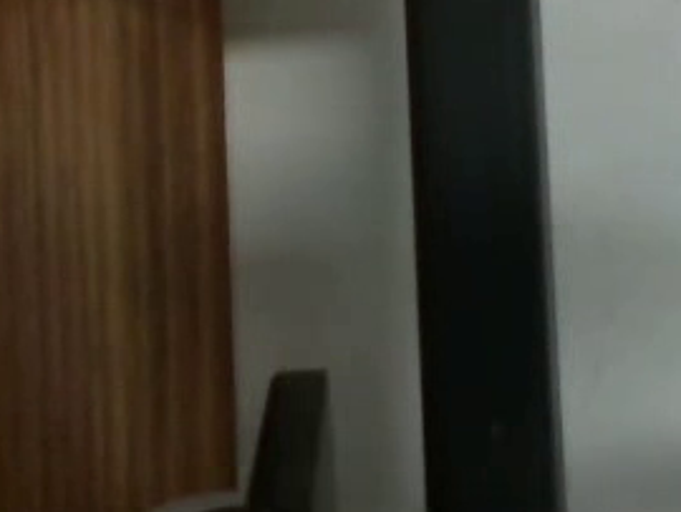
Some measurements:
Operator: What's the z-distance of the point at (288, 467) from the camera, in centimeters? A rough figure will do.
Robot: Estimated at 15 centimeters.
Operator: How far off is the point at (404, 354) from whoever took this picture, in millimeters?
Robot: Looks like 226 millimeters.
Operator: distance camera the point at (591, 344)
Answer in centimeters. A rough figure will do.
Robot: Somewhere near 22 centimeters.
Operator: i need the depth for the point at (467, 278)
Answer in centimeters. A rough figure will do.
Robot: 17 centimeters from the camera.
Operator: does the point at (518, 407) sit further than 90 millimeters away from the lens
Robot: Yes
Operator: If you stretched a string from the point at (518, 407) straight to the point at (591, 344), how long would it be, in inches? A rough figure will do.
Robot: 2 inches or so.
